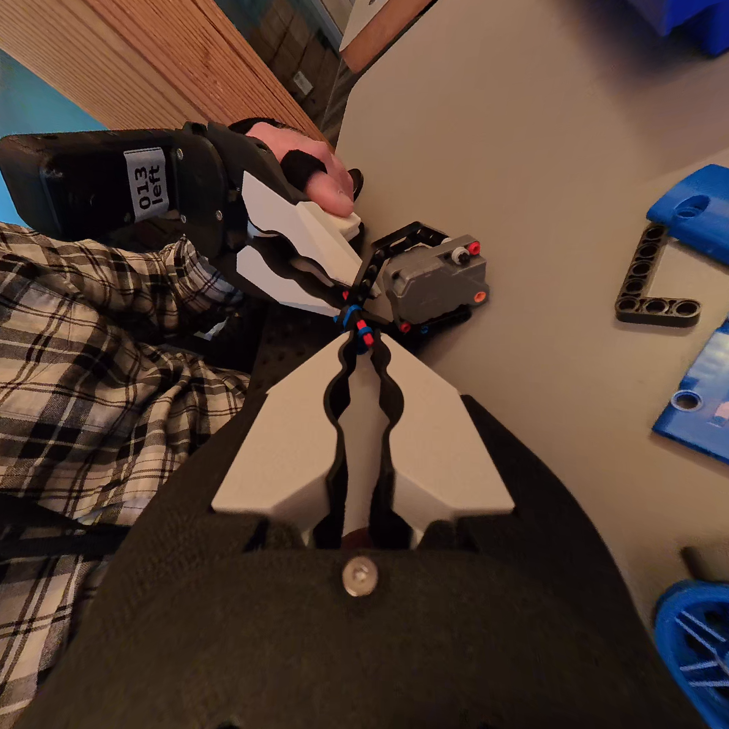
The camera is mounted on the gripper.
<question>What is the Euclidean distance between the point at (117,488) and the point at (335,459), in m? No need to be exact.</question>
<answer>0.25 m.</answer>
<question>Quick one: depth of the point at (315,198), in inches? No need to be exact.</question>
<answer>7 in.</answer>
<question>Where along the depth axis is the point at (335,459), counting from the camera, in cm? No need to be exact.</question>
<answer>7 cm.</answer>
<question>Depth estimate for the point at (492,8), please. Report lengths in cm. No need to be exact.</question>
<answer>27 cm.</answer>
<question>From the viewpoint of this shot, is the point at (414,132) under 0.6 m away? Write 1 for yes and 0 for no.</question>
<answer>1</answer>
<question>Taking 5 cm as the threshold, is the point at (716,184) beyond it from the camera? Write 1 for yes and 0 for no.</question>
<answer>1</answer>
